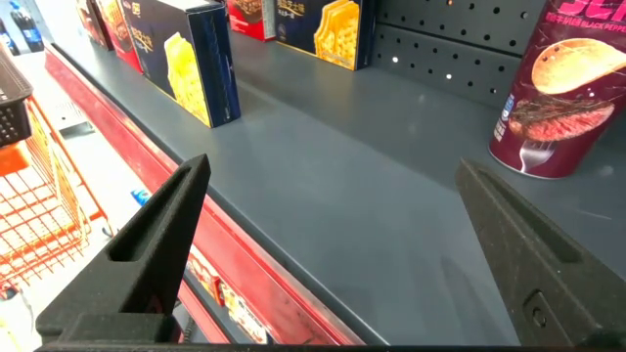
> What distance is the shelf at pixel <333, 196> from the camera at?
Roughly 25.4 cm from the viewpoint.
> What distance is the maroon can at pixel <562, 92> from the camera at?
Roughly 24.0 cm from the viewpoint.
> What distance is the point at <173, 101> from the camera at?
Roughly 36.0 cm from the viewpoint.
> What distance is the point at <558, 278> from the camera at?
Roughly 7.5 cm from the viewpoint.
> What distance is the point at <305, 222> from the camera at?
Roughly 23.2 cm from the viewpoint.
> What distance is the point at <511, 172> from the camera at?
Roughly 28.8 cm from the viewpoint.
